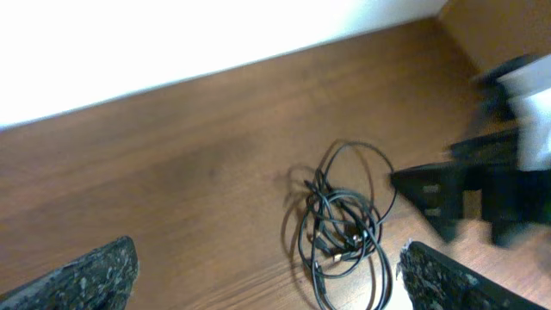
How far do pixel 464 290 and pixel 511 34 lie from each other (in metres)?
0.84

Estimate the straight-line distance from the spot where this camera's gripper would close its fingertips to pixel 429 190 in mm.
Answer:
191

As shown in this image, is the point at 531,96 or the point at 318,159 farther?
the point at 318,159

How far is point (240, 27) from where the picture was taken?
1.628 ft

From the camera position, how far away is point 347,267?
0.48m

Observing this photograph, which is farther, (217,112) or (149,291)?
(217,112)

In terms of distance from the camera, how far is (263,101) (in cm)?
56.9

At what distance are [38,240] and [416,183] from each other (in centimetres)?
51.2

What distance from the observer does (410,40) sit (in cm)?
72.1

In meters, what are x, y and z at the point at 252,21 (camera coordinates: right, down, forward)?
(-0.042, -0.239, 0.496)

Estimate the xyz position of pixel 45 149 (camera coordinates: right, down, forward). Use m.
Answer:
(-0.382, -0.010, 0.457)

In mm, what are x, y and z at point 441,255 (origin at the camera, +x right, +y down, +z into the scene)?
(49, 29, 82)

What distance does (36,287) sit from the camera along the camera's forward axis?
6.0 centimetres

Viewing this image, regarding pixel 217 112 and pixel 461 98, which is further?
pixel 461 98

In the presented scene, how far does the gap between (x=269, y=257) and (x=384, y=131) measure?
35.5cm

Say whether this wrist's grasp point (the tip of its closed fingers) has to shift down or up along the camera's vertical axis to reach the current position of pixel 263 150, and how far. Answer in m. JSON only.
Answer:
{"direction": "up", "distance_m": 0.043}

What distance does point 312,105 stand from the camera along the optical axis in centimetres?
58.7

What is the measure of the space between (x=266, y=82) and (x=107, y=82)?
293 millimetres

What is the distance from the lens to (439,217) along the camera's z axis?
0.722 feet

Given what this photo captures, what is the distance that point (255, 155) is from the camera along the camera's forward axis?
1.710 ft

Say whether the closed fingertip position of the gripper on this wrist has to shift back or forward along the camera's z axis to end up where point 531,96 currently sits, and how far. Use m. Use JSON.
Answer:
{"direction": "forward", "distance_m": 0.090}

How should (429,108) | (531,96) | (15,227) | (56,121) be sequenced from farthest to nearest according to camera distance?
(429,108) → (56,121) → (15,227) → (531,96)

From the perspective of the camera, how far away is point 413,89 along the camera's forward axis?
657 mm

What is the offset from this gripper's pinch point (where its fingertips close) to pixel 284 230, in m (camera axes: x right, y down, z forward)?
(0.015, 0.095, 0.384)

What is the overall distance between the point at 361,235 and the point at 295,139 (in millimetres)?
213

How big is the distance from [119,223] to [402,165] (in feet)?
1.74

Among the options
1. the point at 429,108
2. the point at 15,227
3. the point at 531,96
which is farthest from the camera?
the point at 429,108
